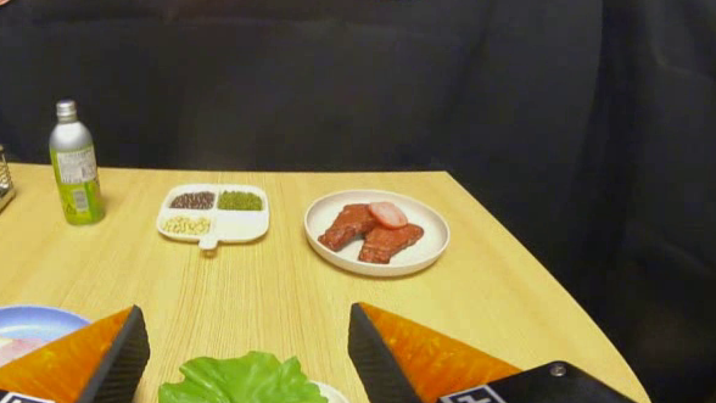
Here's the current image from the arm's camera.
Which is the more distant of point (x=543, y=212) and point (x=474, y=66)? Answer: point (x=543, y=212)
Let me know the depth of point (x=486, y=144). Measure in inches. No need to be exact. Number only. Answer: 34
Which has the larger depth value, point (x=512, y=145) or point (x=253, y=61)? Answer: point (x=512, y=145)
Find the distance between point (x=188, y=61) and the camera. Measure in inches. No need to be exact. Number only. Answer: 26
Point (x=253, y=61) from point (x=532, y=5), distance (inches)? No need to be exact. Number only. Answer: 24
